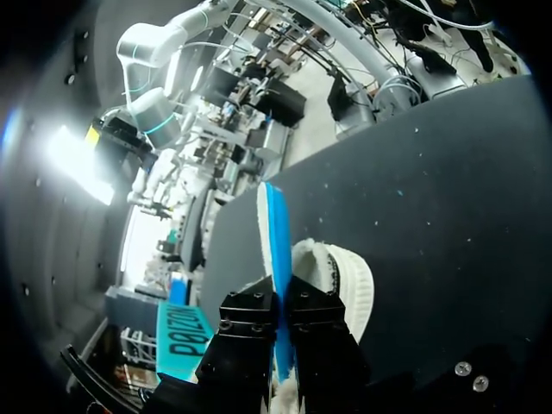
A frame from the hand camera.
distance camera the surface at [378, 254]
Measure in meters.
0.137

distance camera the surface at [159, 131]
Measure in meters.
0.359

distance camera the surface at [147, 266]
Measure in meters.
3.784

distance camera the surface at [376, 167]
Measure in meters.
0.163

